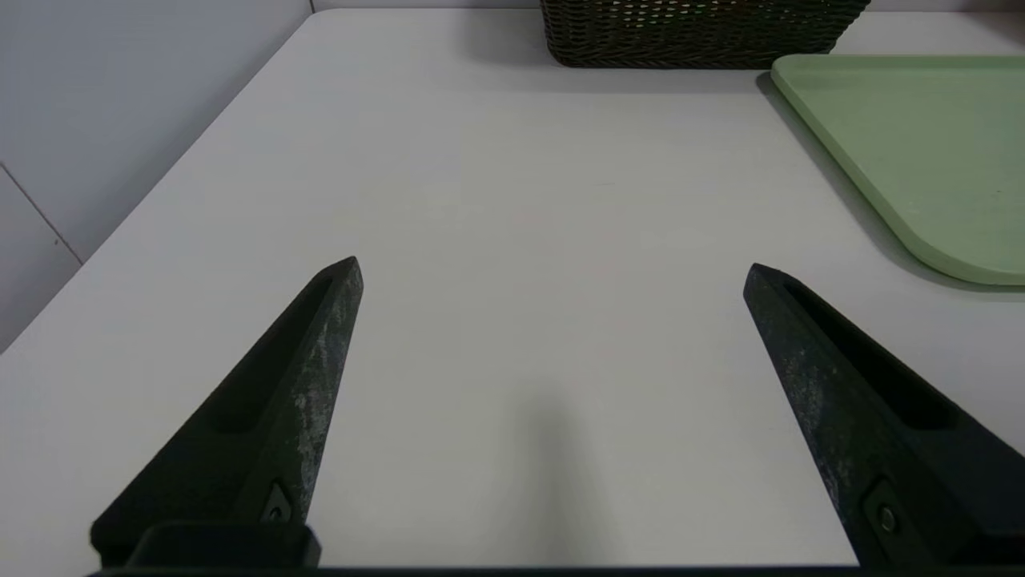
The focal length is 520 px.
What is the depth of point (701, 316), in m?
0.236
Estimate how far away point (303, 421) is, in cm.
8.5
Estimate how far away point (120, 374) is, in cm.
21.3
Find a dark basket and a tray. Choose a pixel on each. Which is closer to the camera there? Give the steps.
Dark basket: at (688, 36), depth ≈ 40.7 cm
Tray: at (921, 144), depth ≈ 33.9 cm
Depths: 33.9 < 40.7
Closer to the camera: tray
